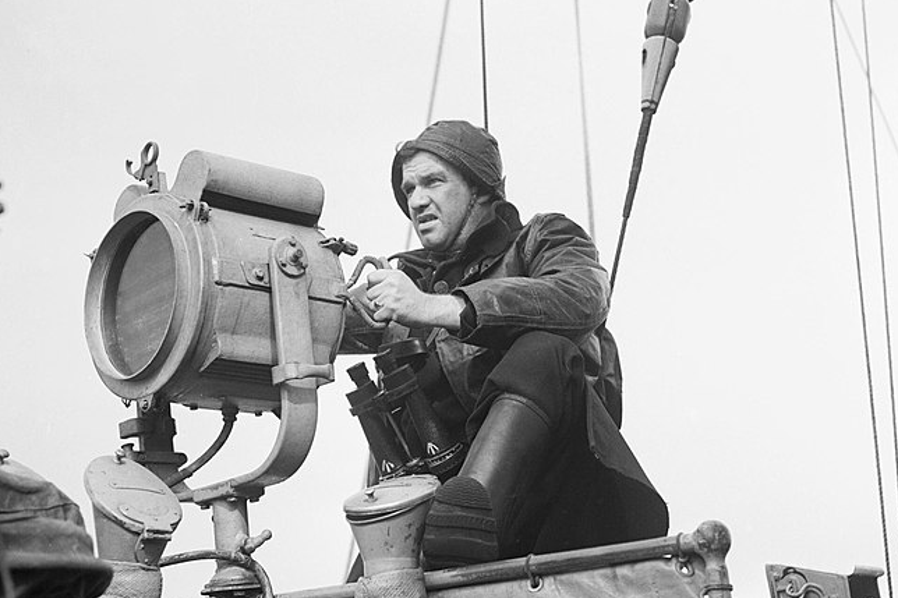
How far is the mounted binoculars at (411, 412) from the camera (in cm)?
295.1
